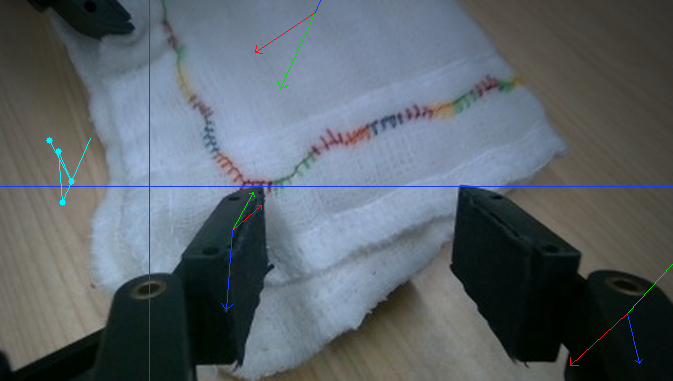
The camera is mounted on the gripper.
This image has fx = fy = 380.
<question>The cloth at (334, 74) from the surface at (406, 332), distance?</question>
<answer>About 83 millimetres.</answer>
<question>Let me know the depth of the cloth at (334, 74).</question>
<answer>About 119 millimetres.</answer>
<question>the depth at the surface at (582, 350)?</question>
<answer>About 63 millimetres.</answer>
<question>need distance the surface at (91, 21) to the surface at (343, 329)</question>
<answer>About 123 millimetres.</answer>
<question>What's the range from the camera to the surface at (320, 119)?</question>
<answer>About 115 millimetres.</answer>
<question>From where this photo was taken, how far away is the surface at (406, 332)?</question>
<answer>About 115 millimetres.</answer>
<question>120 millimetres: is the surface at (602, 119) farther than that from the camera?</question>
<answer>Yes.</answer>
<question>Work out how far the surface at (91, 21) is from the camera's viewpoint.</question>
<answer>About 118 millimetres.</answer>
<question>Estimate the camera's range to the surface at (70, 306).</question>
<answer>About 106 millimetres.</answer>
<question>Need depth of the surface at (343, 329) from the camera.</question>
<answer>About 106 millimetres.</answer>
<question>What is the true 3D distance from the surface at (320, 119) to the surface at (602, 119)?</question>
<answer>About 127 millimetres.</answer>
